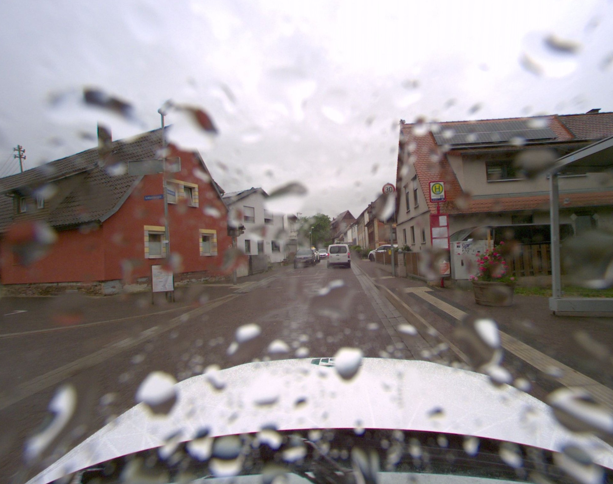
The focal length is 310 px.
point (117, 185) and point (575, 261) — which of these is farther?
point (117, 185)

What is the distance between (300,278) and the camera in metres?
16.4

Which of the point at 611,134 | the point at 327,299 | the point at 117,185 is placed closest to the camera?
the point at 611,134

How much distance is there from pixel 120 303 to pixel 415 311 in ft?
31.3

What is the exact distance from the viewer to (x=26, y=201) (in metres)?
15.7

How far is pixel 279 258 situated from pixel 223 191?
14.5 metres

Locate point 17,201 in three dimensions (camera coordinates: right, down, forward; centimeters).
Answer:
(-1603, -222, 1871)

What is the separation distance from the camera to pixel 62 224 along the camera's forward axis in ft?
42.9

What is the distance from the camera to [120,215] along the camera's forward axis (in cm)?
1295

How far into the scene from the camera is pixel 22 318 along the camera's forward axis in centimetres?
928

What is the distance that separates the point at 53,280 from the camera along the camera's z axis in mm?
13727

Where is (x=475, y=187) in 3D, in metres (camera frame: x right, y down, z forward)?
(7.53, -2.37, 13.01)

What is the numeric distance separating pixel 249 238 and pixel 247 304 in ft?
67.2

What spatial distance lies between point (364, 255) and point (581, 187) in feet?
93.1

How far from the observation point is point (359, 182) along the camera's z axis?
557 inches

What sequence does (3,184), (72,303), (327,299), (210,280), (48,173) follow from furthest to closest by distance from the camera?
1. (3,184)
2. (48,173)
3. (210,280)
4. (72,303)
5. (327,299)

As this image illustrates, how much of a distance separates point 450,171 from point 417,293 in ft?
29.3

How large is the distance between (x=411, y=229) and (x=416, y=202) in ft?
5.60

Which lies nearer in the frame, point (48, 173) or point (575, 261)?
point (575, 261)

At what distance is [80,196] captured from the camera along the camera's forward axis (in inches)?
586

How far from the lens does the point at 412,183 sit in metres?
16.6

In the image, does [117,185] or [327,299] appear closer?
[327,299]

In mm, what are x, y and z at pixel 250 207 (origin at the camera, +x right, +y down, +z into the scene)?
(-5137, -3214, 29716)
